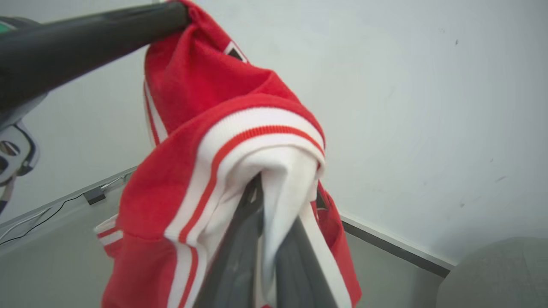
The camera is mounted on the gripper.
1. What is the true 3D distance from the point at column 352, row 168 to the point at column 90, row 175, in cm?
83.8 centimetres.
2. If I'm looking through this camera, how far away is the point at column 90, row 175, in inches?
26.2 inches.
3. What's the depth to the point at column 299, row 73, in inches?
24.3 inches.
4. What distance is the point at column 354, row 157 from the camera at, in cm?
61.9 centimetres.
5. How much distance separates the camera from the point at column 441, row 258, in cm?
57.4 centimetres.
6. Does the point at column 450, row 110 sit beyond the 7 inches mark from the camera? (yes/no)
Yes.
